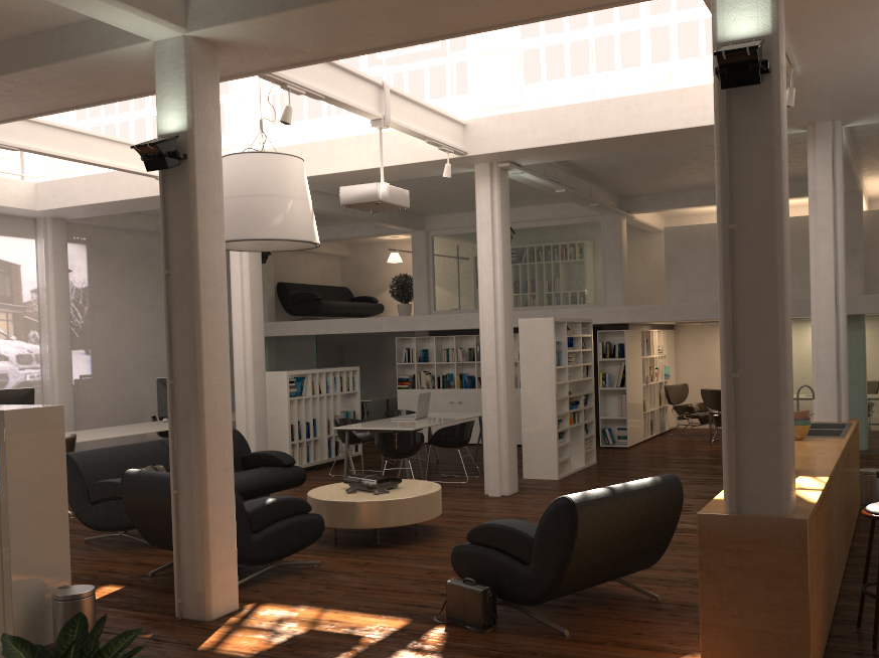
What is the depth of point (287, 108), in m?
9.047
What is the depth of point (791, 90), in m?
8.890
